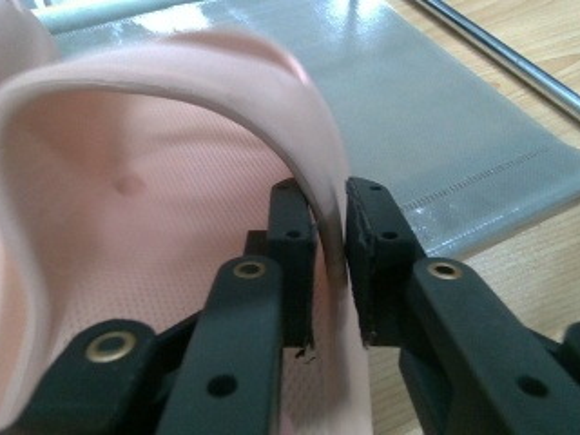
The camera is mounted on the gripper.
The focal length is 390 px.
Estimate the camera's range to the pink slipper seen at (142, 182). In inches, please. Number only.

6.2

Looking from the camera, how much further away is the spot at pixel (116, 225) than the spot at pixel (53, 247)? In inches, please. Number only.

0.9

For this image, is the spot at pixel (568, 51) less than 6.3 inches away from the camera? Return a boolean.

false

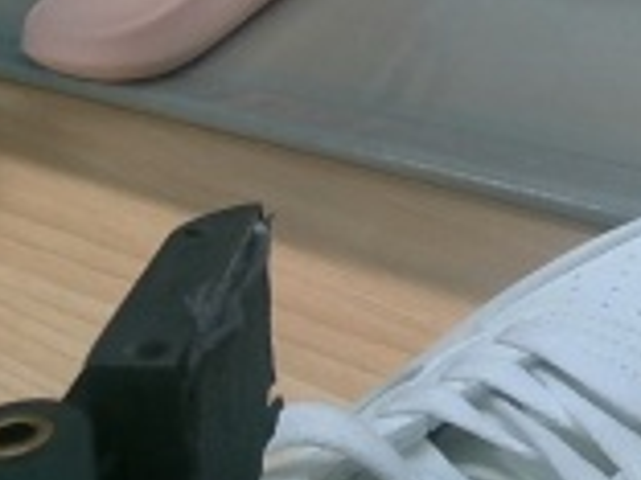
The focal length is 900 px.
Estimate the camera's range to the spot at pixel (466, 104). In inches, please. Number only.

13.5

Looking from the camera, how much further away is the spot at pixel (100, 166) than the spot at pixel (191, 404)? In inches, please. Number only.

11.7

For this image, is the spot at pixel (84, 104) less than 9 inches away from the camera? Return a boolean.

false

